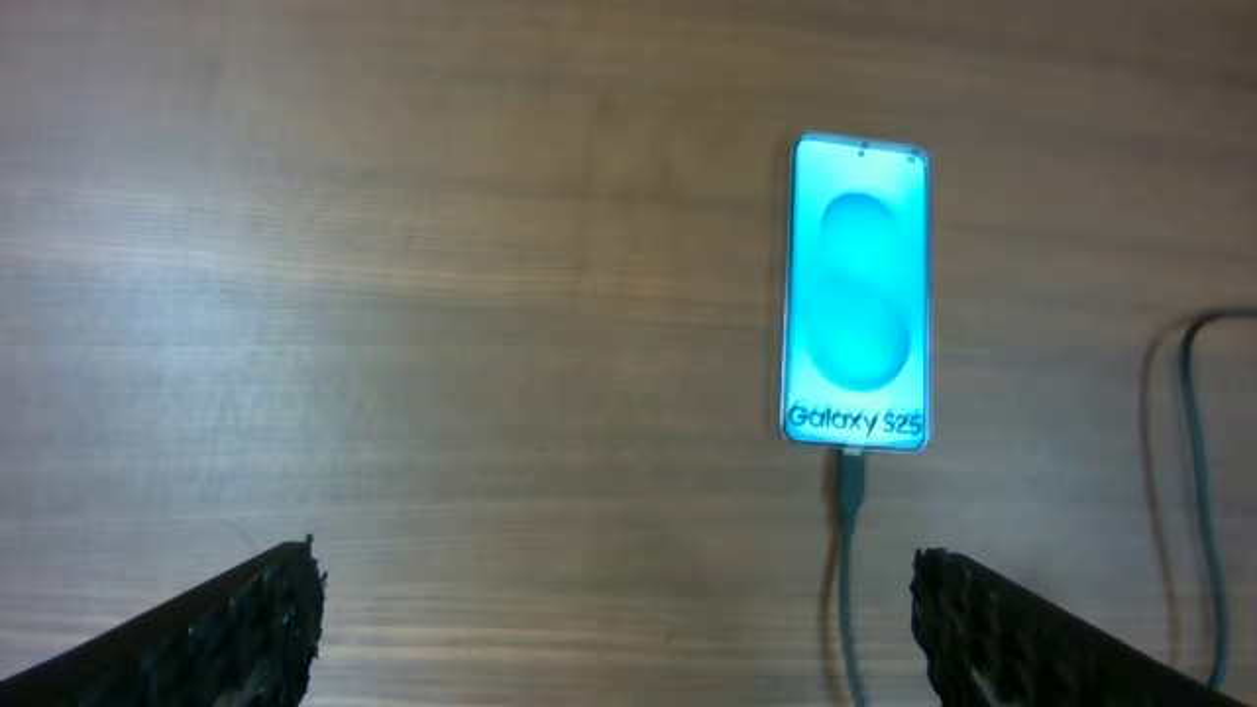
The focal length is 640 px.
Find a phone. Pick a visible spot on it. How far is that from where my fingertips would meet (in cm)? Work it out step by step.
Where the fingertips would meet: pixel (622, 581), depth: about 9.5 cm
Phone: pixel (857, 264), depth: about 30.0 cm
Ahead = object depth - fingertip depth = 30.0 - 9.5 = 20.5 cm
Right of the fingertips: about 10.8 cm
Down from the fingertips: about -7.7 cm
Distance = sqrt(ahead^2 + right^2 + down^2) = sqrt(20.5^2 + 10.8^2 + (-7.7)^2) = 24.4 cm
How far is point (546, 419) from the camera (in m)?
0.277
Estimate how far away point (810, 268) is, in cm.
29.7
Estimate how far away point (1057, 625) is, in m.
0.069
